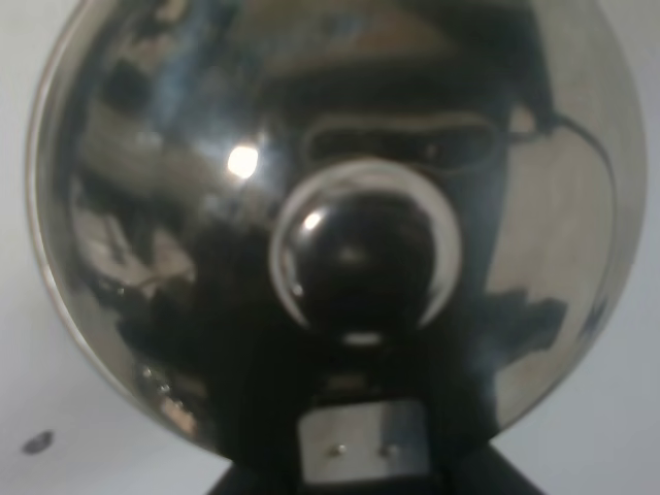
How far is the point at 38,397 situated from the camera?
0.216 m

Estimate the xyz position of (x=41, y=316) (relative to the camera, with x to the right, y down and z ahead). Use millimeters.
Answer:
(-91, 21, 200)

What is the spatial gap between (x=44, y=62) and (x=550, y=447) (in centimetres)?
30.4

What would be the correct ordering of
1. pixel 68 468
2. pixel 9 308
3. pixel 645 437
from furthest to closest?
pixel 645 437 > pixel 68 468 > pixel 9 308

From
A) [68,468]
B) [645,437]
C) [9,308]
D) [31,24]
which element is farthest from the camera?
[645,437]

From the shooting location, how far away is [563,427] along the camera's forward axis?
1.095 feet

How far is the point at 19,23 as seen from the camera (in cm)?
15.4

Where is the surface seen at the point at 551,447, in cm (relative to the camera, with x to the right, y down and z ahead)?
(11.8, 10.6, 34.1)

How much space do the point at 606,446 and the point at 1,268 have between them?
0.952ft

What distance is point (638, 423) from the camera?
314 mm

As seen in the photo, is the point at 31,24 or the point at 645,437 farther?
the point at 645,437

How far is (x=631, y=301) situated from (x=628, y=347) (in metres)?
0.023

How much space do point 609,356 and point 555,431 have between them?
53 mm

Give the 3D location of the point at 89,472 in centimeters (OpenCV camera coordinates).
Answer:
(-9.5, 8.8, 24.9)

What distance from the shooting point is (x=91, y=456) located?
0.245 metres

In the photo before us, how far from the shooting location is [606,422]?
0.321 m

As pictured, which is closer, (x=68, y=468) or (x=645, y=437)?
(x=68, y=468)

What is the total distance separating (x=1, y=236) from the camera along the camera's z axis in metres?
0.179

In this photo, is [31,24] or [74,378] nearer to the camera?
[31,24]

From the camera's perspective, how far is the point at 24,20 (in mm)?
154

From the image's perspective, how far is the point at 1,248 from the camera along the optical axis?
181 mm

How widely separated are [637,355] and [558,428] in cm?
5.9
